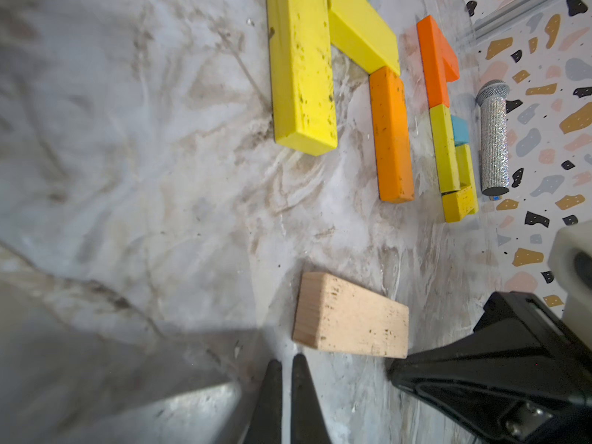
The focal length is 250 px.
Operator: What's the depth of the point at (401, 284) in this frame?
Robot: Approximately 19.5 cm.
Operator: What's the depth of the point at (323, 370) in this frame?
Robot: Approximately 11.9 cm.
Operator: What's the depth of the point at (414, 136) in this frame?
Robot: Approximately 25.4 cm.
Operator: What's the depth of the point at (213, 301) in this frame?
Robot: Approximately 8.2 cm.
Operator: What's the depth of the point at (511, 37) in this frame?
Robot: Approximately 67.0 cm.
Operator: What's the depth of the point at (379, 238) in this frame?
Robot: Approximately 17.6 cm.
